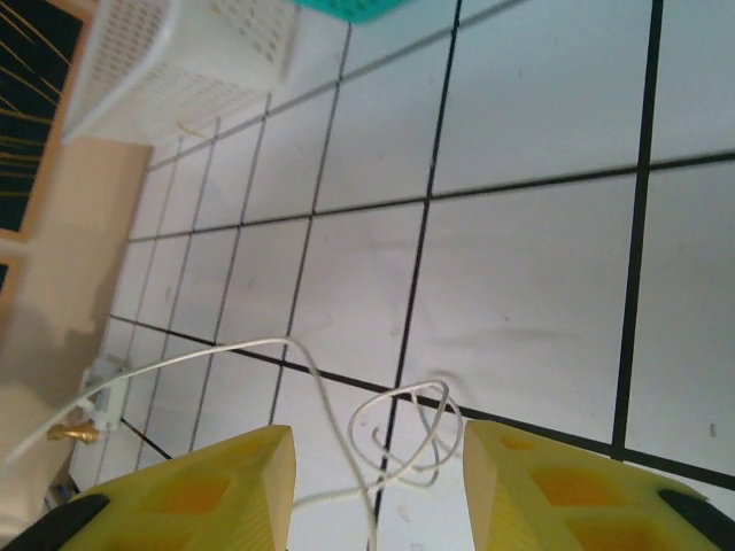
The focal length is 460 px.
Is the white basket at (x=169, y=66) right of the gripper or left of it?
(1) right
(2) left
2
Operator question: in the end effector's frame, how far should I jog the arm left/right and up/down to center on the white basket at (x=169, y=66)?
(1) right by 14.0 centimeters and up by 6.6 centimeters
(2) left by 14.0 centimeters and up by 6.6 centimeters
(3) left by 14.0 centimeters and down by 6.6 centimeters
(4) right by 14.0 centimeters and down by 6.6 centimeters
2
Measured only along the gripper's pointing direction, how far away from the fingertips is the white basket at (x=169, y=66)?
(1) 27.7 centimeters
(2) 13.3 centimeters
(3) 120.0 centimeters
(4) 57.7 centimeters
1
